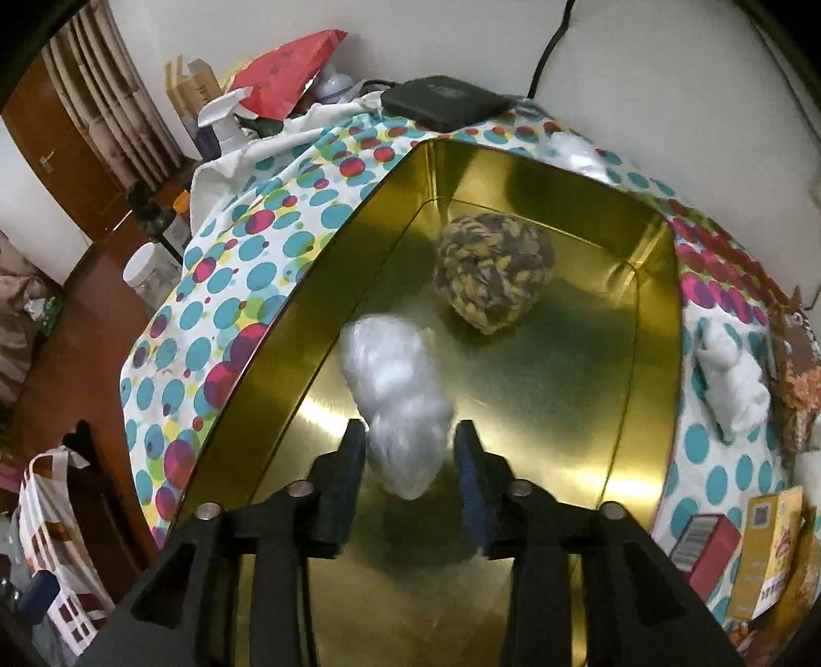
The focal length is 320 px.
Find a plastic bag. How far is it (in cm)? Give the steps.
Position in the image: (389, 371)
Edges: (375, 315), (427, 487)
Size in pixels = √((427 − 375)² + (487 − 315)²) = 180 px
Actual size ≈ 6.9 cm
Depth = focal length × actual size ÷ size in pixels = 320 × 6.9 ÷ 180 = 12.3 cm
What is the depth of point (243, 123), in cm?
29.6
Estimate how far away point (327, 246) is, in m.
0.126
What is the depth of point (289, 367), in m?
0.132
